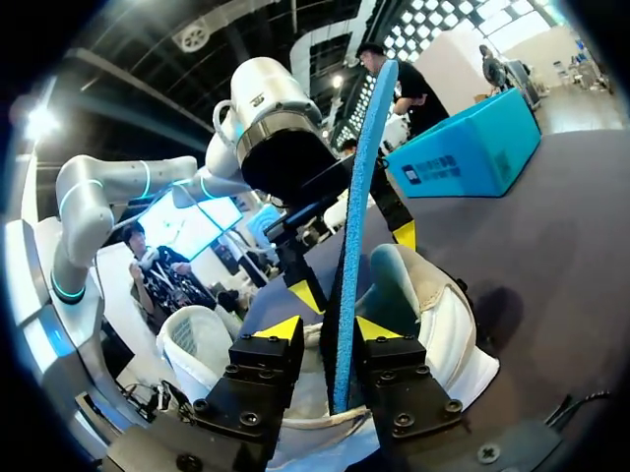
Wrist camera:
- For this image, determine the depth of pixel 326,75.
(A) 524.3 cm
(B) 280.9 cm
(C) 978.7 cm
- A
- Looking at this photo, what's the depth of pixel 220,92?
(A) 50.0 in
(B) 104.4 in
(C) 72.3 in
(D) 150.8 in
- D
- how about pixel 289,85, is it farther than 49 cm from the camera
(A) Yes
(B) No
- B
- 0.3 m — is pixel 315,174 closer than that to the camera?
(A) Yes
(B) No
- A
